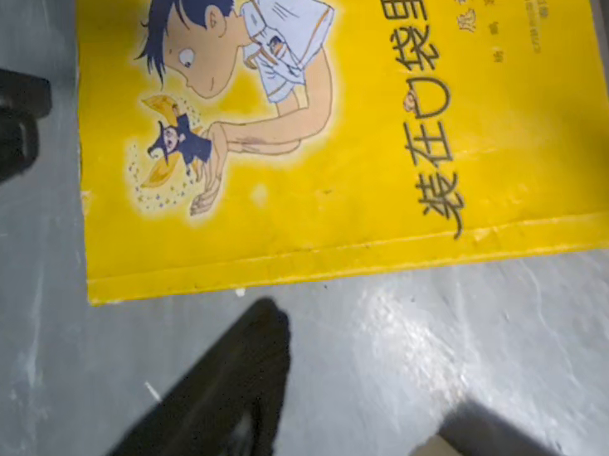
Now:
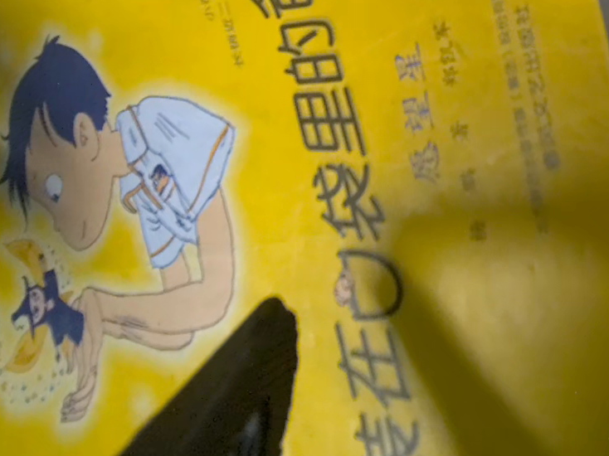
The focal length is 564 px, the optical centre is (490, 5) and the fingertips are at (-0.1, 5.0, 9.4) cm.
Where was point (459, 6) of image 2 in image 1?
out of view
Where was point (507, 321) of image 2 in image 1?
[515, 107]
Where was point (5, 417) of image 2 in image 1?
[142, 218]
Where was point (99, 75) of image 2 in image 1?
out of view
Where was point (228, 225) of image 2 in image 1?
[328, 70]
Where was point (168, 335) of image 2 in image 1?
[280, 145]
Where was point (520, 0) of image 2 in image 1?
out of view
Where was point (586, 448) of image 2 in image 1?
[560, 177]
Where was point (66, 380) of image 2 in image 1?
[195, 187]
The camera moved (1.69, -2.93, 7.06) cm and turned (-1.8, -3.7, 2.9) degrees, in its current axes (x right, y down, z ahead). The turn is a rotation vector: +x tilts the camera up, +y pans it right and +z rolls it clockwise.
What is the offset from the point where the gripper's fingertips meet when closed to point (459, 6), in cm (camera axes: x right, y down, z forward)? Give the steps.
Match in image 1: out of view, so can't triangulate
Depth ≈ 10.6 cm
Right of the camera = (x - centre x) * depth / focal length = (459 - 490) * 10.6 / 564 = -0.6 cm
Down from the camera = (y - centre y) * depth / focal length = (6 - 5) * 10.6 / 564 = 0.0 cm
Offset = (right, down, depth) - fingertips = (-0.6, 0.0, 10.6) - (-0.1, 5.0, 9.4) = (-0.5, -5.0, 1.2) cm
Is that point where the fingertips would close? no
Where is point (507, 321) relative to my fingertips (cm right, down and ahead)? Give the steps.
Match in image 1: (515, 107)
Lens distortion: small
Corrected for the turn = (515, 107) rotated by (1.8, 3.7, -2.9) degrees = (556, 87)
Disparity in y = 87 - 321 = -234 px
Pixels from centre = 87 - 5 = 82 px
Depth = (focal length * move down - pixels from centre * move ahead) / disparity = (564 * (-2.93) - 82 * 7.06) / (-234) = (-1652.52 - 578.92) / (-234) = -2231.44 / (-234) = 9.5 cm
Right of the camera ≈ 0.3 cm
Down from the camera ≈ 5.0 cm
Offset = (right, down, depth) - fingertips = (0.3, 5.0, 9.5) - (-0.1, 5.0, 9.4) = (0.4, 0.0, 0.1) cm
Is that point where the fingertips would close? yes
